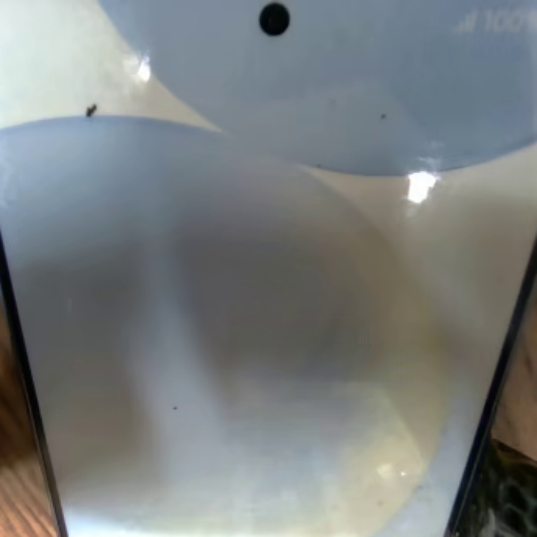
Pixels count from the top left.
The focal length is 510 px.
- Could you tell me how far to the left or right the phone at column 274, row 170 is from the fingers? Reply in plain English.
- 0.8 cm to the right to line up with the phone.
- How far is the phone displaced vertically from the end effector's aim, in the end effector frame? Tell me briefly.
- Looks like 5.6 cm up.
